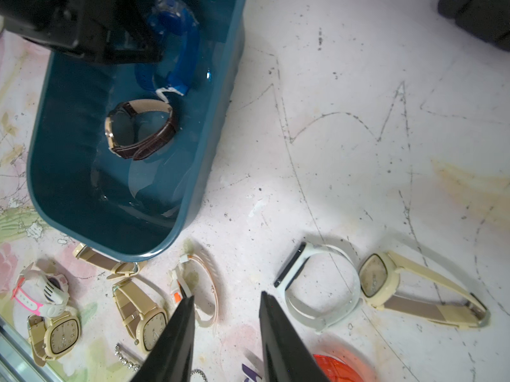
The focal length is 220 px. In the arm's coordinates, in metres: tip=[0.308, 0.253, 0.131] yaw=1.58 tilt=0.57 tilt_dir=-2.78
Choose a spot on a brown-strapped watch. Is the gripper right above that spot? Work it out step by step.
Brown-strapped watch: pixel (140, 129)
Spot straight below the gripper: (252, 252)
Gap right in the image ≈ -0.122 m
Gap up in the image ≈ 0.119 m
Image right, in the arm's axes = (cos(yaw), sin(yaw)) = (cos(1.58), sin(1.58)) = (-0.009, 1.000)
Image up, in the arm's axes = (-sin(yaw), cos(yaw)) = (-1.000, -0.009)
Move = gap right · image right + gap up · image up = -0.122 · (-0.009, 1.000) + 0.119 · (-1.000, -0.009) = (-0.118, -0.123) m
Goal = tip + move = (0.308, 0.253) + (-0.118, -0.123) = (0.190, 0.130) m
Length of the move = √((-0.118)² + (-0.123)²) = 0.170 m
Lined up (within 0.02 m)? 0.170 ≥ 0.02, so no
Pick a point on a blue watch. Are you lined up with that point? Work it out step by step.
Blue watch: pixel (184, 56)
Spot straight below the gripper: (252, 252)
Gap right in the image ≈ -0.058 m
Gap up in the image ≈ 0.170 m
Image right, in the arm's axes = (cos(yaw), sin(yaw)) = (cos(1.58), sin(1.58)) = (-0.009, 1.000)
Image up, in the arm's axes = (-sin(yaw), cos(yaw)) = (-1.000, -0.009)
Move = gap right · image right + gap up · image up = -0.058 · (-0.009, 1.000) + 0.170 · (-1.000, -0.009) = (-0.169, -0.060) m
Goal = tip + move = (0.308, 0.253) + (-0.169, -0.060) = (0.139, 0.193) m
Length of the move = √((-0.169)² + (-0.060)²) = 0.179 m
Lined up (within 0.02 m)? 0.179 ≥ 0.02, so no
